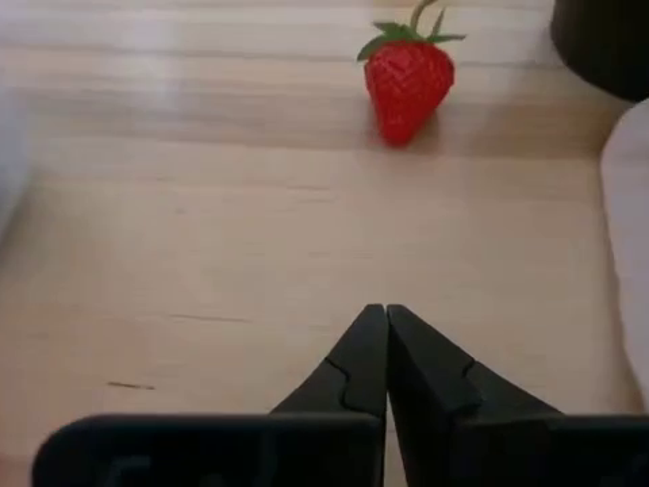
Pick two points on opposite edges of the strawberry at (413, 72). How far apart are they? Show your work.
Real size ≈ 3.3 cm
Edge pixels: (372, 40), (444, 97)
Size in pixels = sqrt((444 - 372)^2 + (97 - 40)^2) = 92 px
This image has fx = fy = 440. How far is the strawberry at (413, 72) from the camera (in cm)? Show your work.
Distance = focal length * real size / size in pixels = 440 * 3.3 / 92 = 15.8 cm
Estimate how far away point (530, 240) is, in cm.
14.7
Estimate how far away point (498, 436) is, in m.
0.050
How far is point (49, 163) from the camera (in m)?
0.172
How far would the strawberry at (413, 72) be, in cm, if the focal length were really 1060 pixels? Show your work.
Distance = focal length * real size / size in pixels = 1060 * 3.3 / 92 = 38.0 cm
